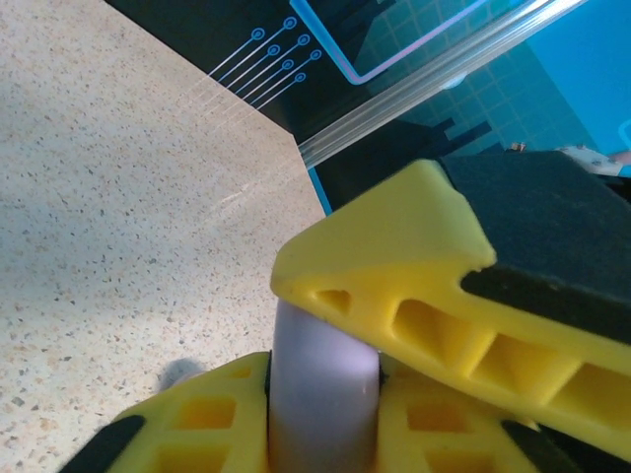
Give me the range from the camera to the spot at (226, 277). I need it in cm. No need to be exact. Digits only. 34
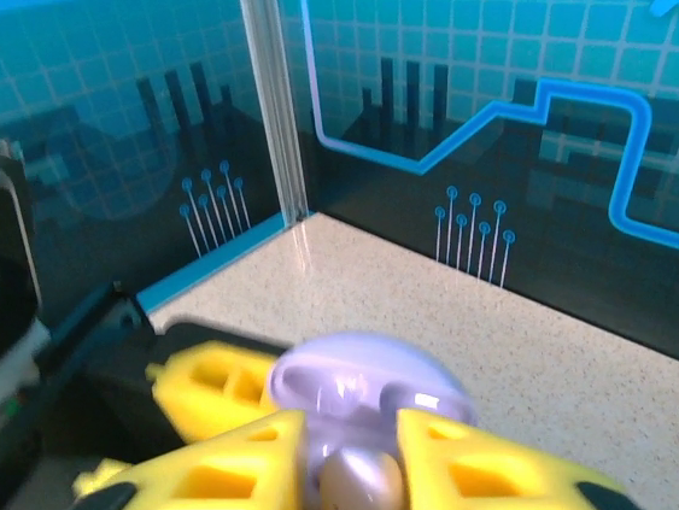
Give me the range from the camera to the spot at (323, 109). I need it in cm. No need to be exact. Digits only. 77
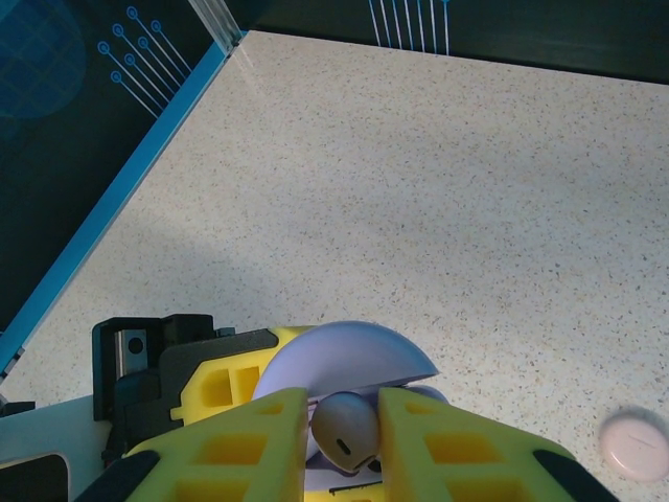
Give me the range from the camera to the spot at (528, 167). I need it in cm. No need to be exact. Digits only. 47
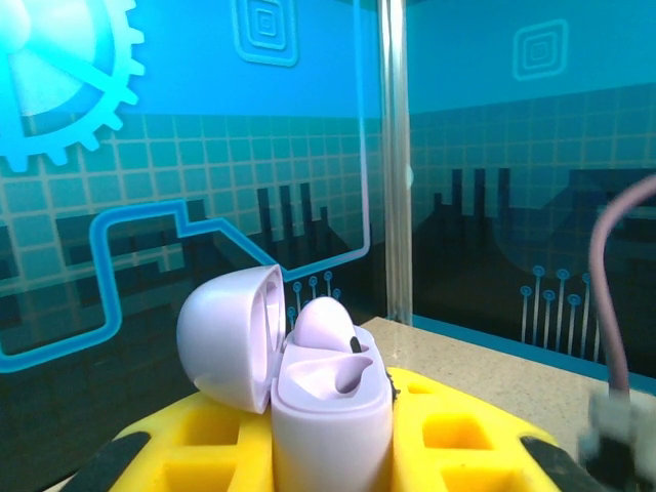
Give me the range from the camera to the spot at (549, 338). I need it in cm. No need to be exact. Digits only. 67
